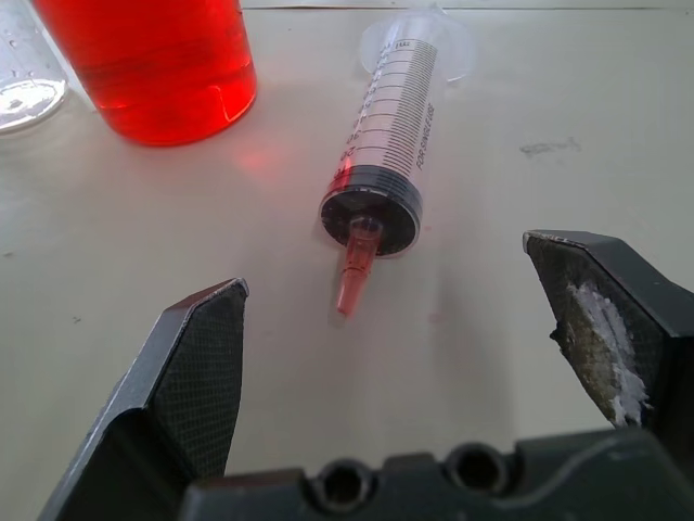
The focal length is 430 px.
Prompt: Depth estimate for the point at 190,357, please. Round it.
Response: 7 centimeters

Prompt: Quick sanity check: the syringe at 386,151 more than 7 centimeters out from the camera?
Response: yes

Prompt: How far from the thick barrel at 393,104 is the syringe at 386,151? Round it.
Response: 3 centimeters

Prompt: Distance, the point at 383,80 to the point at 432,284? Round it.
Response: 9 centimeters

